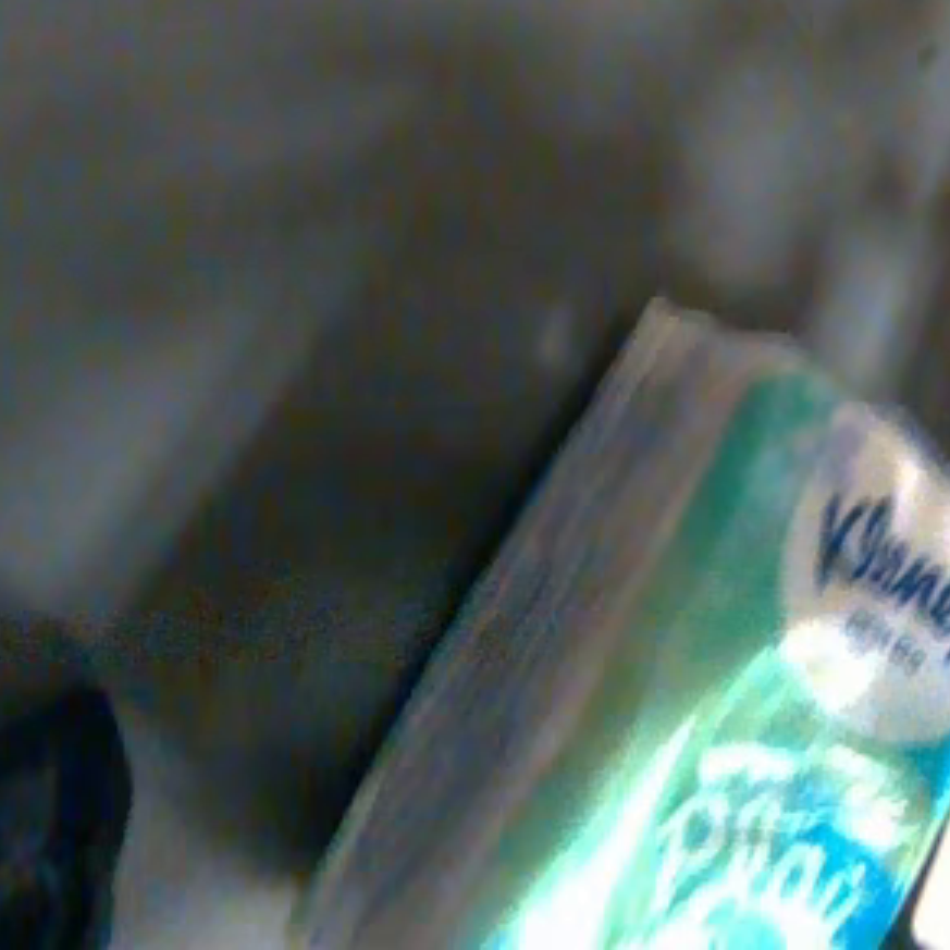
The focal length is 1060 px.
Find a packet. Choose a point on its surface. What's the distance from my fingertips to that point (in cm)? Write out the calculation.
Where the fingertips would meet: pixel (594, 740), depth ≈ 9.5 cm
Packet: pixel (664, 775), depth ≈ 9.0 cm
Ahead = object depth - fingertip depth = 9.0 - 9.5 = -0.5 cm
Right of the fingertips ≈ 0.6 cm
Down from the fingertips ≈ 0.1 cm
Straight-line distance = √(ahead² + right² + down²) = √((-0.5)² + 0.6² + 0.1²) = 0.8 cm
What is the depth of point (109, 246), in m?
0.091
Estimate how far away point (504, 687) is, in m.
0.099
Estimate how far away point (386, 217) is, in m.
0.102
